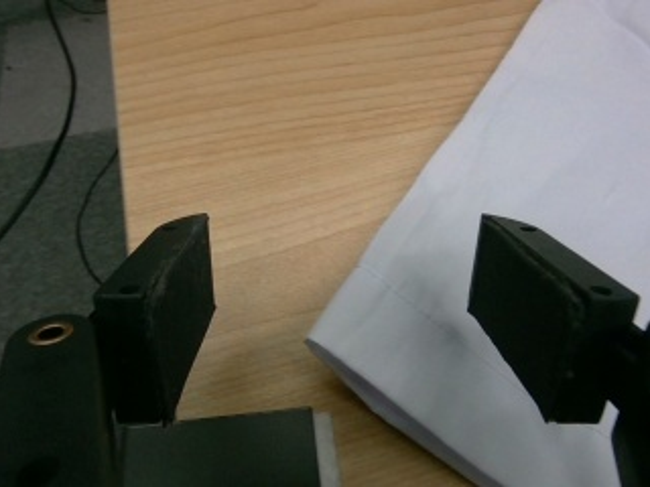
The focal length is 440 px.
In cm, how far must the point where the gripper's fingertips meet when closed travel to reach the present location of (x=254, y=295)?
3.2

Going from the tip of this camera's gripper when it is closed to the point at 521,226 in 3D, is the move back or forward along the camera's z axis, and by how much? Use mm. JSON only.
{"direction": "back", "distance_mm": 18}

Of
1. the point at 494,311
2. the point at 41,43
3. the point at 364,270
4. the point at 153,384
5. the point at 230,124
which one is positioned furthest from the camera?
the point at 41,43

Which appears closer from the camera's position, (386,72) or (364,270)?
(364,270)

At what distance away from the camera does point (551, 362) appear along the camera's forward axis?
0.245 feet

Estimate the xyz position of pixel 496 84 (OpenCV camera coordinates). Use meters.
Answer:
(0.068, -0.063, 0.176)

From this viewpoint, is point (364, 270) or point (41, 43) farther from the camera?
point (41, 43)

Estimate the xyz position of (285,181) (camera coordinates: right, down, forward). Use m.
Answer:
(-0.013, -0.021, 0.147)

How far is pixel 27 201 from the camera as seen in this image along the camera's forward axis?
3.059ft

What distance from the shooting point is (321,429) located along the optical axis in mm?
109

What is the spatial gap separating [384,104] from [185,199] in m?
0.08

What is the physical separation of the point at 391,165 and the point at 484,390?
0.08m

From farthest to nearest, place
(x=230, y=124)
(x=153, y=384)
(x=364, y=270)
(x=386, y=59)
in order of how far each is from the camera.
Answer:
(x=386, y=59) → (x=230, y=124) → (x=364, y=270) → (x=153, y=384)

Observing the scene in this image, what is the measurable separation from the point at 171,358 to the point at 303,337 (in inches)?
2.04

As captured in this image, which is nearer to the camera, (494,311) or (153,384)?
(153,384)

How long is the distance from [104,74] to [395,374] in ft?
4.24

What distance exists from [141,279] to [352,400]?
0.07 meters

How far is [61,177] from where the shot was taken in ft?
3.19

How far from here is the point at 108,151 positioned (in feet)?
3.33

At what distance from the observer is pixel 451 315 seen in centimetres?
12.6

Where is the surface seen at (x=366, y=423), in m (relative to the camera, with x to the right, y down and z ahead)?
(0.010, 0.045, 0.110)

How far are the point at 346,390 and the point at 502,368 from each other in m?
0.04

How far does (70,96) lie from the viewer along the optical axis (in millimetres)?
1097

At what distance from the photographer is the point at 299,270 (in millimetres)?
131

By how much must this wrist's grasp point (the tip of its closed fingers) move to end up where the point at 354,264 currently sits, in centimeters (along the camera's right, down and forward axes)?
(0.3, 0.4, 2.1)

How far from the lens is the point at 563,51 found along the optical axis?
0.615 feet

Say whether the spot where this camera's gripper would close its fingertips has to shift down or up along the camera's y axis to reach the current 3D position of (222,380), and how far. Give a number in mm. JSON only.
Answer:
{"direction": "down", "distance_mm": 34}
